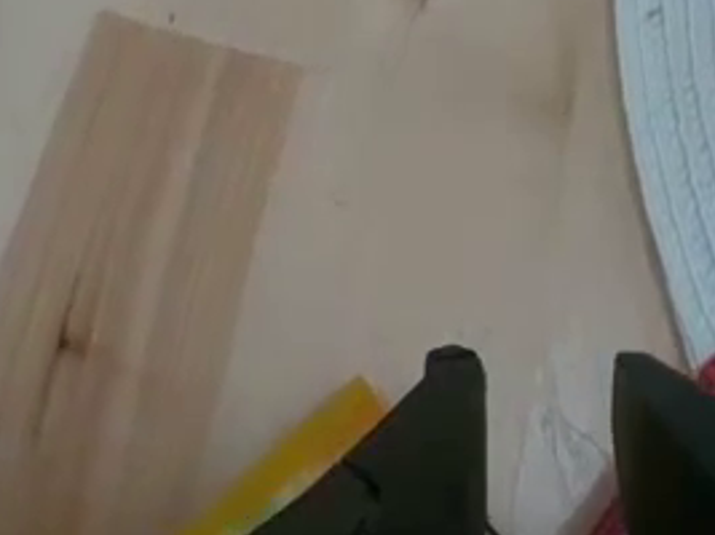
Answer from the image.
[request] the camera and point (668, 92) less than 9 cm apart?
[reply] No
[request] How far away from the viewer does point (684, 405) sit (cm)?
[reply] Roughly 8.5 cm.
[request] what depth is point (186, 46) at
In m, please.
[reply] It's about 0.155 m away.
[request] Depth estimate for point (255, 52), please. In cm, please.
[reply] Depth: 15.7 cm.
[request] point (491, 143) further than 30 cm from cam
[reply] No
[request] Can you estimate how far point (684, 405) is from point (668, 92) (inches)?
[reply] Estimated: 3.8 in.
